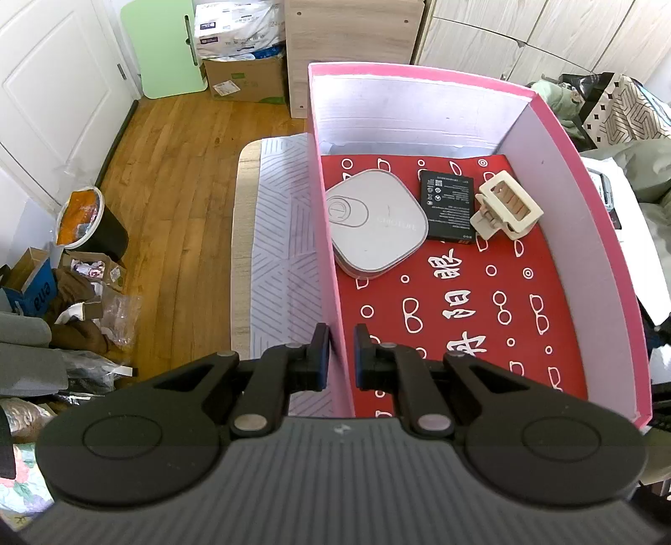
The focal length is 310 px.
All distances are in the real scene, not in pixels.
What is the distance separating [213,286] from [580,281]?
94.6 centimetres

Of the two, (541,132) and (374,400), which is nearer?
(374,400)

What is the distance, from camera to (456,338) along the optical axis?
210 millimetres

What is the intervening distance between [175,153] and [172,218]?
316 millimetres

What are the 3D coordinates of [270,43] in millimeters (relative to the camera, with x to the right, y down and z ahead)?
(-269, -818, 984)

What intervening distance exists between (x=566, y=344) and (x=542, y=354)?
2.8cm

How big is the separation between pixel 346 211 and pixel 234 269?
104 millimetres

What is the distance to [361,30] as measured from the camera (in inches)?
32.65

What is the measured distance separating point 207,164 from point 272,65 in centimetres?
46.9

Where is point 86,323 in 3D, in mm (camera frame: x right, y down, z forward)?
(-750, 204, 674)

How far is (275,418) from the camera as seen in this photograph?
5.9 cm

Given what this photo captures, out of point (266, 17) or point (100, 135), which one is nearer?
point (266, 17)

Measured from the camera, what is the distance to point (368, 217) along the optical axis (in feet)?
0.718

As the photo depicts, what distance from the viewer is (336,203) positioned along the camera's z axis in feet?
0.713

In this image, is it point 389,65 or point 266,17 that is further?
point 266,17

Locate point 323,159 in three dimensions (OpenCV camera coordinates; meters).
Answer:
(-0.014, -0.080, 0.254)

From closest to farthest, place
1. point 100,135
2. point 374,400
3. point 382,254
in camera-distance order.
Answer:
point 374,400 < point 382,254 < point 100,135

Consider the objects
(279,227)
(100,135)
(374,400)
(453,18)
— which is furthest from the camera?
(100,135)

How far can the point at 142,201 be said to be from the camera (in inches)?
40.29

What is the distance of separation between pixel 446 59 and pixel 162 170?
116.3 cm

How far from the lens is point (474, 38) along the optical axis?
78.4 cm

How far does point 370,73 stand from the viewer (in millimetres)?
192

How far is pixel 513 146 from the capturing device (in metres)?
0.257
